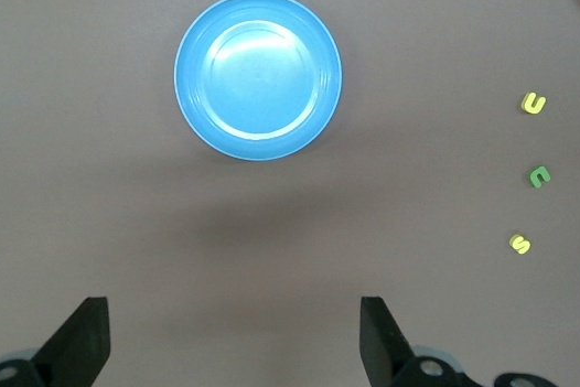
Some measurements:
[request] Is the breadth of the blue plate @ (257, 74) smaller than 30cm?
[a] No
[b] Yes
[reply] [b]
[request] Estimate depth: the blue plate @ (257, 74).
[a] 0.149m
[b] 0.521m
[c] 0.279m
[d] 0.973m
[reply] [b]
